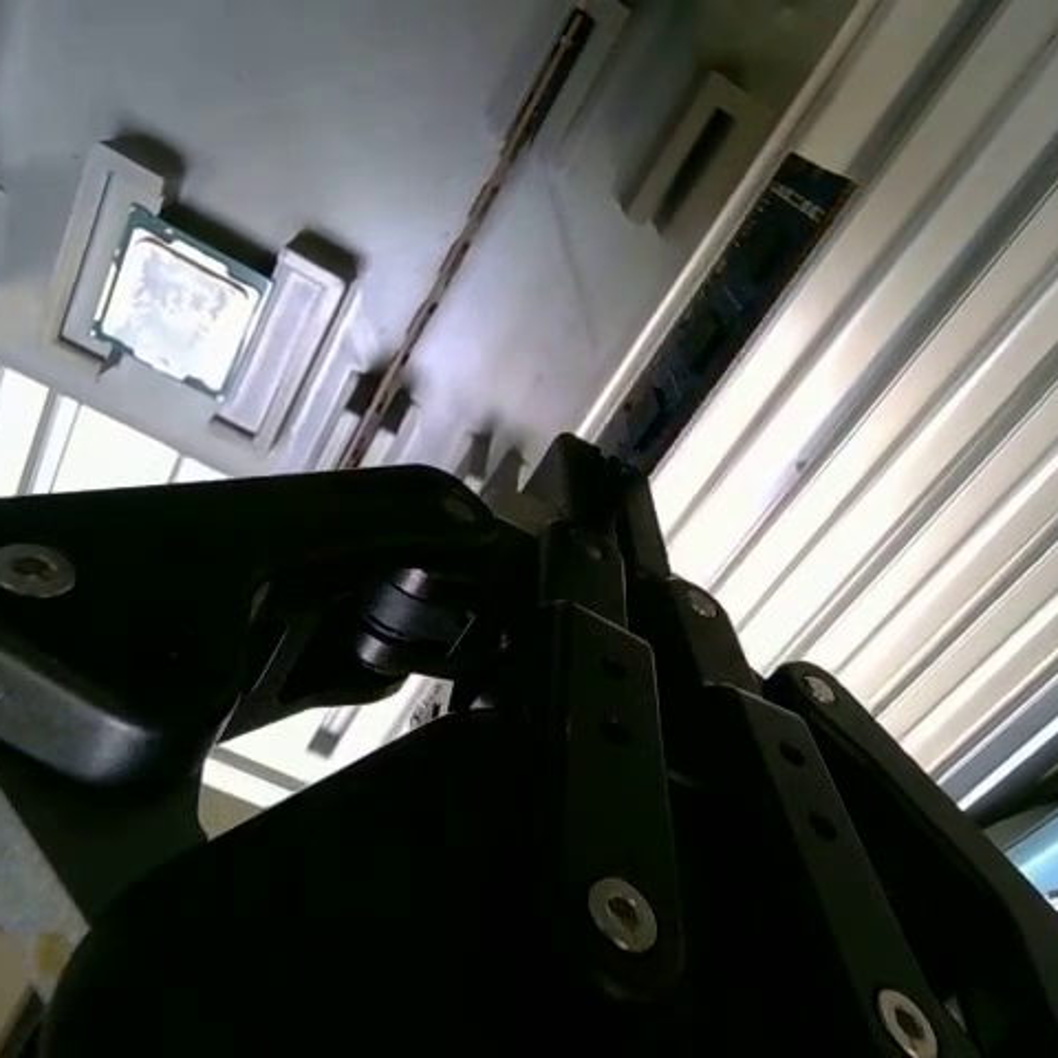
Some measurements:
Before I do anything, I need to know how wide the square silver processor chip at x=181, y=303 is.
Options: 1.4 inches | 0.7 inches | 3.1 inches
1.4 inches
